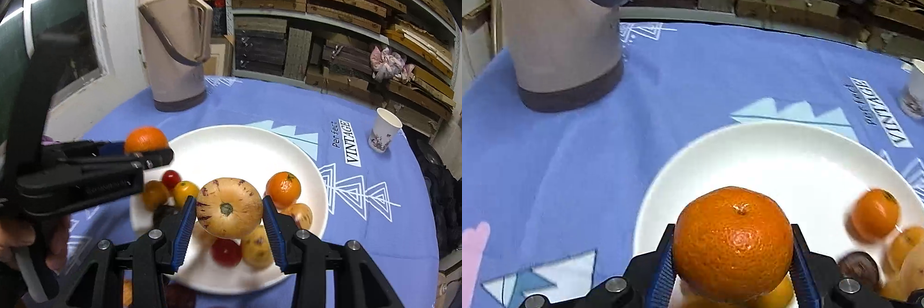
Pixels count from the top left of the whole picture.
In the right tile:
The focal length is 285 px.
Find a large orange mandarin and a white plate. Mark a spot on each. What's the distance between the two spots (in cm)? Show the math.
Large orange mandarin: at (732, 242), depth ≈ 9.2 cm
White plate: at (779, 159), depth ≈ 27.4 cm
Offset across the image ≈ 5.2 cm
Depth offset = 27.4 - 9.2 = 18.2 cm
Total distance = √(offset across the image² + depth offset²) = √(5.2² + 18.2²) = 18.9 cm
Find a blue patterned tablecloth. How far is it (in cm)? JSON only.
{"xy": [548, 168], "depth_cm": 24.0}
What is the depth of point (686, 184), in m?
0.225
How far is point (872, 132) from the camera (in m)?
0.359
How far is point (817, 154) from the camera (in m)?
0.279
